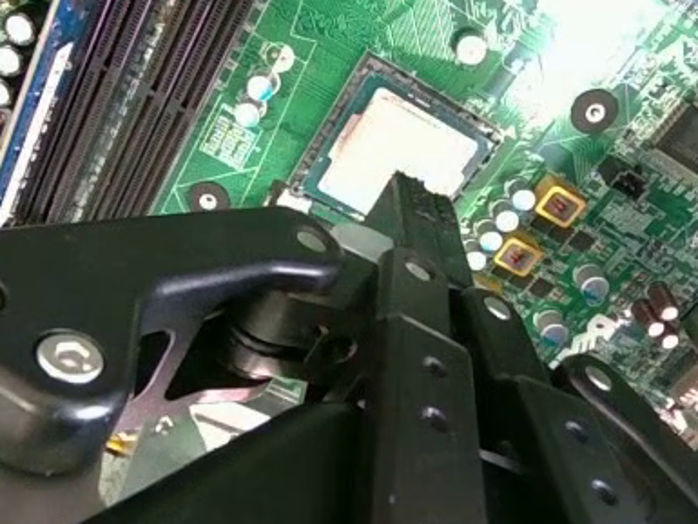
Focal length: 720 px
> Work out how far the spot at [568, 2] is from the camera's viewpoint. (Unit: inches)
6.8 in.
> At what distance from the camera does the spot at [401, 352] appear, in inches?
3.6 in.
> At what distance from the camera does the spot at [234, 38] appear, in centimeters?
17.4 cm.
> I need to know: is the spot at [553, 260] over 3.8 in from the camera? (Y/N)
Y.
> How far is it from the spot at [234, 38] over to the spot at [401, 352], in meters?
0.111 m.
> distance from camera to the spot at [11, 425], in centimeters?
6.7 cm.
